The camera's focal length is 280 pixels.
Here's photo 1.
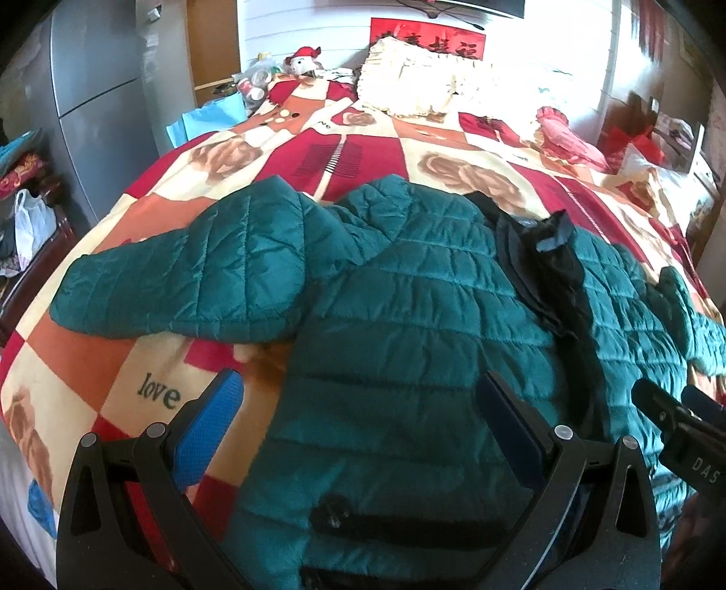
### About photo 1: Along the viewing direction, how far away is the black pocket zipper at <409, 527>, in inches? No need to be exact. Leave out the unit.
4

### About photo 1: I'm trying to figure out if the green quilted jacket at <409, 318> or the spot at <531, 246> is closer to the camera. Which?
green quilted jacket at <409, 318>

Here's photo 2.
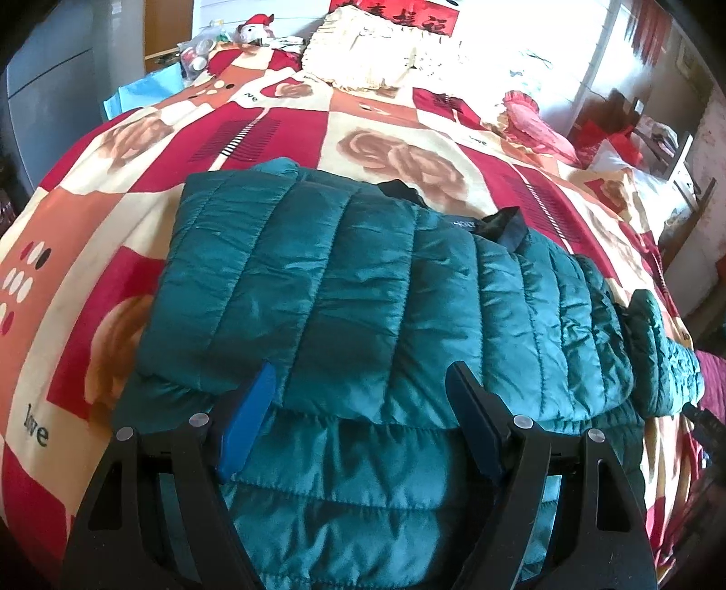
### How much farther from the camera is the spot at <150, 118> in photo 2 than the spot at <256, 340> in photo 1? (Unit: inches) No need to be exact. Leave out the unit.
5

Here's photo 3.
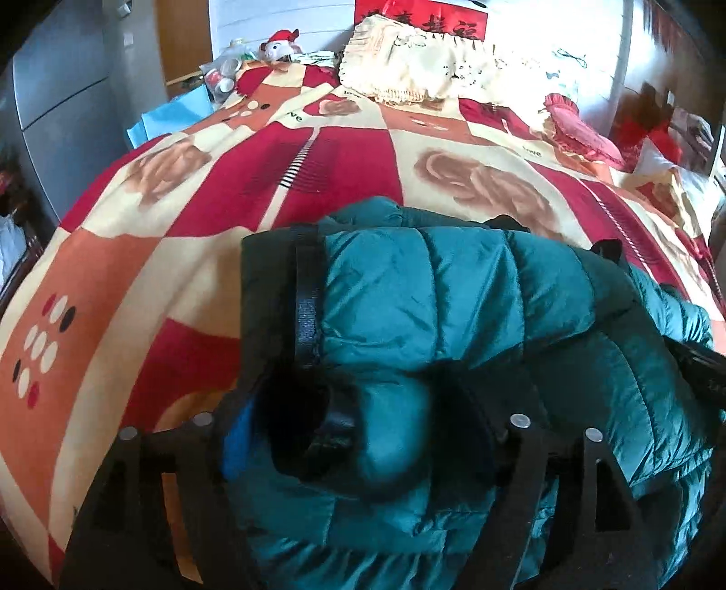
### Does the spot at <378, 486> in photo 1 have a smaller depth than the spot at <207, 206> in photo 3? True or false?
True

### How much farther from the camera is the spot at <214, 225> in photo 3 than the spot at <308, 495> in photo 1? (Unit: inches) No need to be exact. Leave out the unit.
5

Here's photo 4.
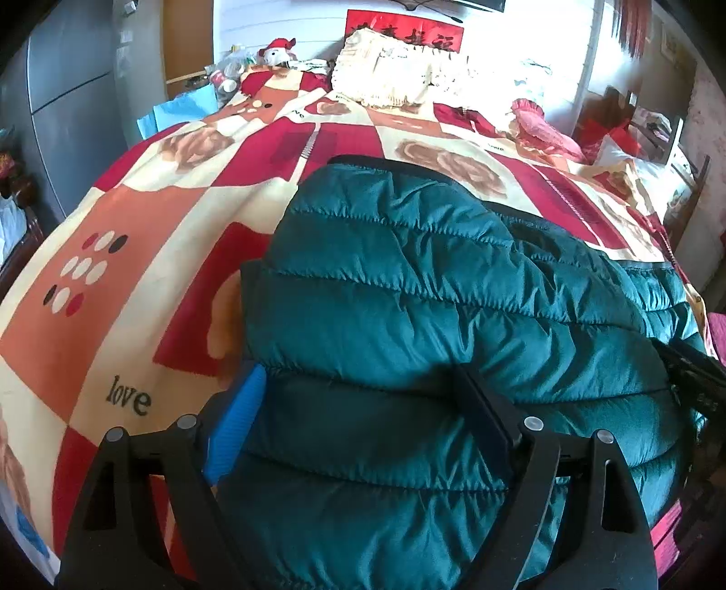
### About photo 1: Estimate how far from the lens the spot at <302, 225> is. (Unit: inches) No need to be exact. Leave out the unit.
9

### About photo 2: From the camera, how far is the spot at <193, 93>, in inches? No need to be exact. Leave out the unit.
20

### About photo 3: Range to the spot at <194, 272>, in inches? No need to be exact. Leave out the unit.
8

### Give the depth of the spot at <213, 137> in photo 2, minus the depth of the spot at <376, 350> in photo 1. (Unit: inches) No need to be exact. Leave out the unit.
6

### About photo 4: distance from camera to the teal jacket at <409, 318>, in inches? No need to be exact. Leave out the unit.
4

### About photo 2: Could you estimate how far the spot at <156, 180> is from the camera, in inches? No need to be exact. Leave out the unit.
11

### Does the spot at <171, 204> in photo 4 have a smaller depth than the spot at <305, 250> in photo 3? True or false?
False

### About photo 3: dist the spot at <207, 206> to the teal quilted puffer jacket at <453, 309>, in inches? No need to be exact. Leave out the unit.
11

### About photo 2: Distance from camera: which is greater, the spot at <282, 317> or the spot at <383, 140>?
spot at <383, 140>

